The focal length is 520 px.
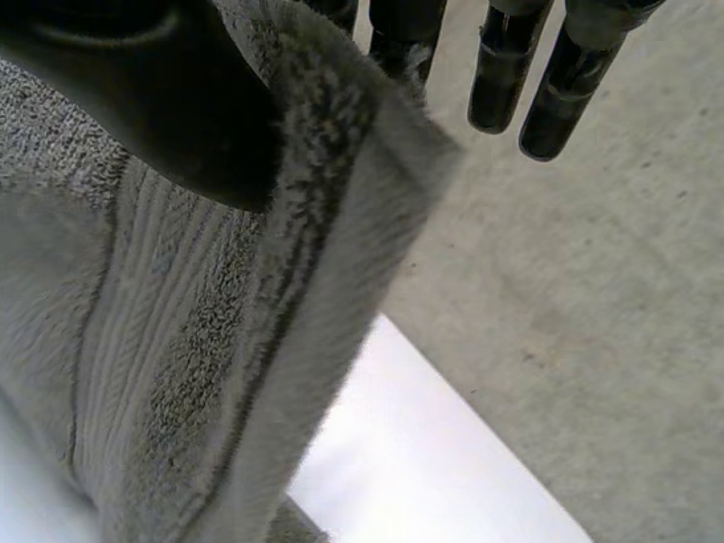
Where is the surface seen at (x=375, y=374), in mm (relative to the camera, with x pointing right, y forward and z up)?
(16, 648, -127)

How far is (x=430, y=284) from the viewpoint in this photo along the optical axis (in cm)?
73.7

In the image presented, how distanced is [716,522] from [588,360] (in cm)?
22.2

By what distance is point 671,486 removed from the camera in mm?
631

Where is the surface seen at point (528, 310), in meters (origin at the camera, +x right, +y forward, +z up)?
(0.215, 0.685, -0.051)

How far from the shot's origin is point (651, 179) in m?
0.617

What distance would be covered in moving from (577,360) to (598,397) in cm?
5.1

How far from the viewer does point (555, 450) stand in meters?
0.683

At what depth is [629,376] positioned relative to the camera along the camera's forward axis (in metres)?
0.641

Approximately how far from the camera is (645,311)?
62.9 cm

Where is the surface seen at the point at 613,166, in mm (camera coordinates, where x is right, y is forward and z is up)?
(300, 633, 126)

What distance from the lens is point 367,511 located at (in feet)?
1.636

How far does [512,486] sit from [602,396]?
0.157m

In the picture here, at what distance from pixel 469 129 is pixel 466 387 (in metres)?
0.350

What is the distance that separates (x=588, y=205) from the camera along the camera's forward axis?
64.7 centimetres

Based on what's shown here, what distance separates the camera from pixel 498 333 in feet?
2.308

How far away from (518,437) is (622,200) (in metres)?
0.329

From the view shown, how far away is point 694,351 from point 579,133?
0.288 meters
